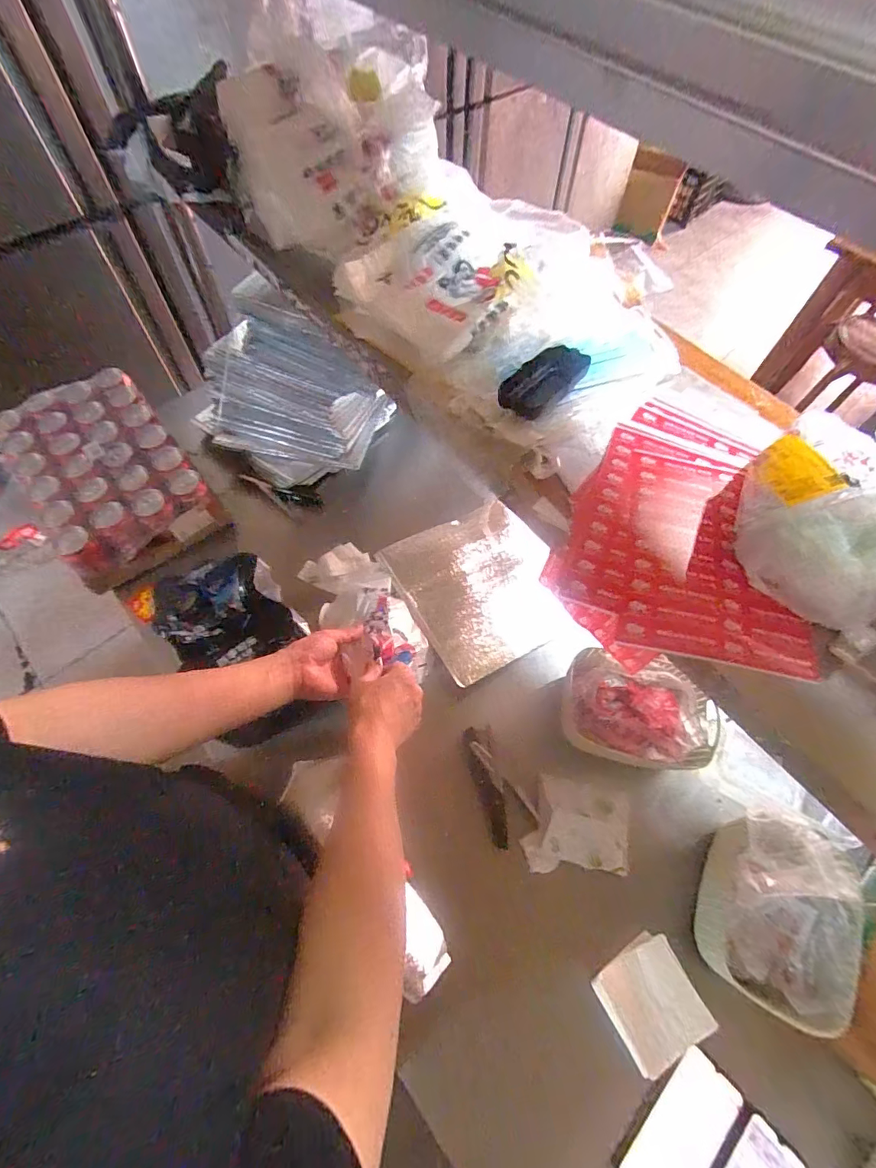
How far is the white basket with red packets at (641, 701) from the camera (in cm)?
72.4
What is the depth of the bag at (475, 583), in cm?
86.6
